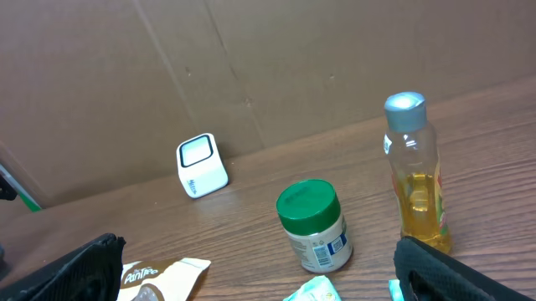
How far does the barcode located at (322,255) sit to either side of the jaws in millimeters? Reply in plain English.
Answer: Close to 58 mm to the right.
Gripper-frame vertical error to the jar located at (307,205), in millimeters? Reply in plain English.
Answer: Move 95 mm down.
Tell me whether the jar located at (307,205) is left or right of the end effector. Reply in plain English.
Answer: Right, no doubt.
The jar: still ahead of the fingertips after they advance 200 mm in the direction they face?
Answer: nope
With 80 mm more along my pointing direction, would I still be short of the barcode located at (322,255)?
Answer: yep
